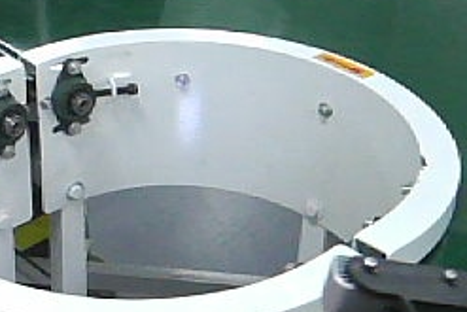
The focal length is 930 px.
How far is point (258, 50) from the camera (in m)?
1.232
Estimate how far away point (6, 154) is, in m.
1.186
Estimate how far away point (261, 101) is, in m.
1.247
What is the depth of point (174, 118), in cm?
129.3
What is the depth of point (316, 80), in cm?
117.7
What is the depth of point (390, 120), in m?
1.076
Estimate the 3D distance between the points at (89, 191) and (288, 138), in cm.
28.6
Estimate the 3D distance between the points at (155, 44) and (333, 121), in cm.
25.8
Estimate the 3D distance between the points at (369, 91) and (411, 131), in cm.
9.9
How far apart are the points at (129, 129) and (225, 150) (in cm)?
13.8
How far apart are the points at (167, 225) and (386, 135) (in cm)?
126.3
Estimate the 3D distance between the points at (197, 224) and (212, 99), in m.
1.088
